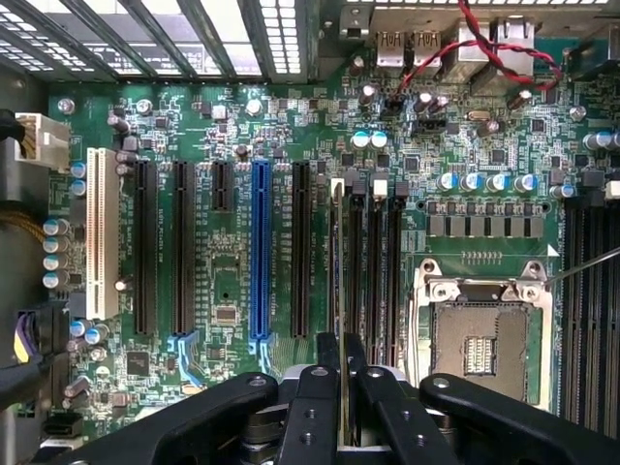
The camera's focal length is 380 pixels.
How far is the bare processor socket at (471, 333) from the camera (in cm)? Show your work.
Actual size ≈ 7.2 cm
Edges: (417, 332), (551, 335)
Apparent size = √((551 - 417)² + (335 - 332)²) = 134 px
Distance from the camera = focal length × actual size / apparent size = 380 × 7.2 / 134 = 20.4 cm
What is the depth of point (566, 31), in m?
0.18
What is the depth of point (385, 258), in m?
0.20
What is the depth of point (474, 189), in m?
0.20
